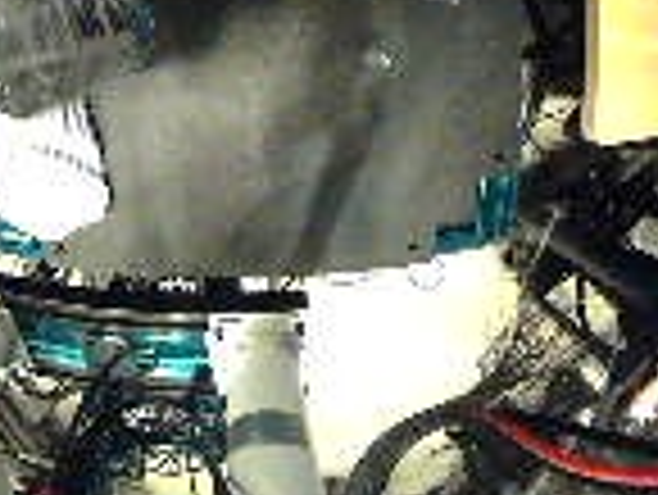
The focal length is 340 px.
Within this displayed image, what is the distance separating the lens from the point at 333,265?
35.9cm

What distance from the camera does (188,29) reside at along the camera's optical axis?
0.759 feet

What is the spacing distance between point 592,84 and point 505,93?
0.543 ft

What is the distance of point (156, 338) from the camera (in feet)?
1.59

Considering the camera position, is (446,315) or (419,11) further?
(446,315)

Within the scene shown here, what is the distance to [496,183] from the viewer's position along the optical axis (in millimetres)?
355

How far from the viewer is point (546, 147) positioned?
3.941 ft

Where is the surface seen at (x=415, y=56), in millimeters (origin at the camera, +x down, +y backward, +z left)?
(-167, -268, -80)

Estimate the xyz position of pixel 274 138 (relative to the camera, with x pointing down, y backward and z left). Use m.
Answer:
(-0.092, -0.288, 0.049)

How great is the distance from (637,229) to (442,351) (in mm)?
1345

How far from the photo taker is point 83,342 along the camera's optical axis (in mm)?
471

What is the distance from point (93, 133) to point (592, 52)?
575mm

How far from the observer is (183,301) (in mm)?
491

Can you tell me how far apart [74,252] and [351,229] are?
11.20 inches

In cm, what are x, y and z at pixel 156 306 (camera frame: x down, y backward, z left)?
(9.7, -47.5, 23.7)

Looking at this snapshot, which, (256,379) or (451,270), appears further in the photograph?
(451,270)

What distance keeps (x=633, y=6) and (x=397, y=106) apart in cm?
39.8

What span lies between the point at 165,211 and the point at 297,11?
219 millimetres

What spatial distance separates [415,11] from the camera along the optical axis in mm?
247

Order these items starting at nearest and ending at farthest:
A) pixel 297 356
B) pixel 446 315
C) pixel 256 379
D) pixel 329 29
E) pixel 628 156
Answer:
1. pixel 329 29
2. pixel 256 379
3. pixel 297 356
4. pixel 628 156
5. pixel 446 315

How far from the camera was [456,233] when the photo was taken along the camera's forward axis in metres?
0.38

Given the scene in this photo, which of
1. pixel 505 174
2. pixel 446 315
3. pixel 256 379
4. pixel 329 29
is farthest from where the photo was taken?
pixel 446 315

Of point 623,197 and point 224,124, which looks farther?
point 623,197
